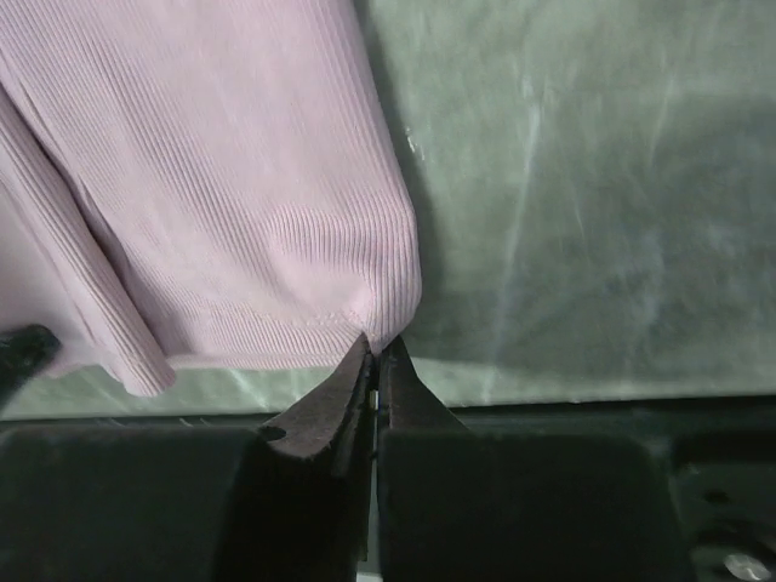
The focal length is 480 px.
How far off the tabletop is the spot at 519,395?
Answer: ~0.0 cm
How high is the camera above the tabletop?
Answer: ~10.6 cm
